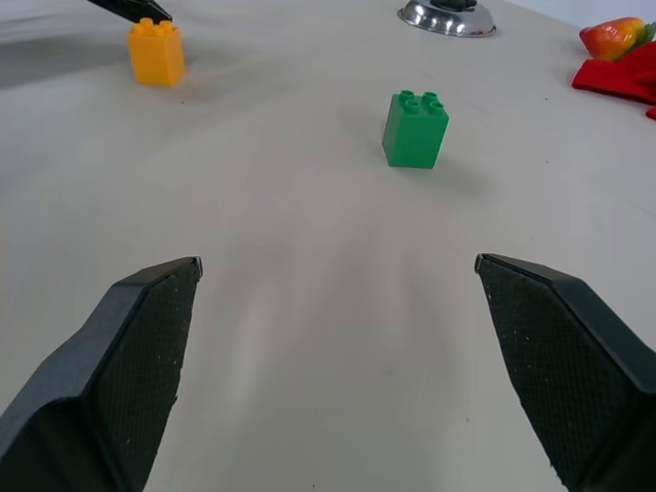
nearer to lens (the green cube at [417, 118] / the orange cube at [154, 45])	The green cube.
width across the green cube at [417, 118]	3.9 centimetres.
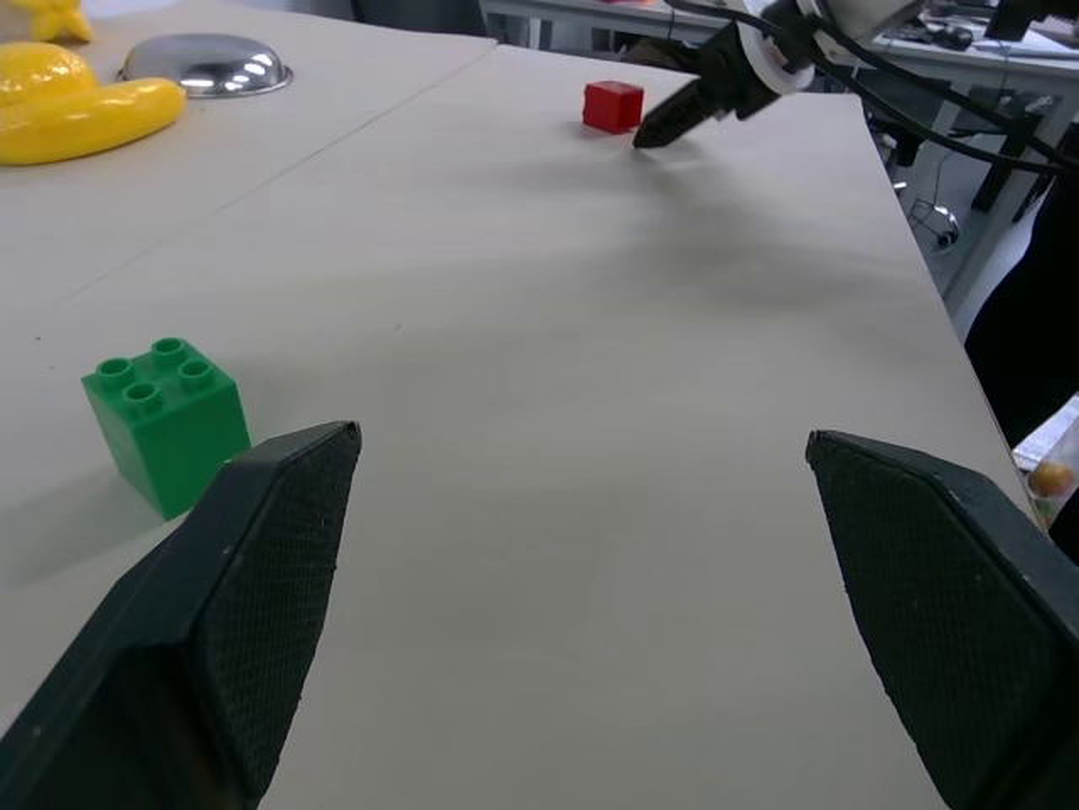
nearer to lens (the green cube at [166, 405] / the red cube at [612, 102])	The green cube.
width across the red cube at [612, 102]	4.7 centimetres.
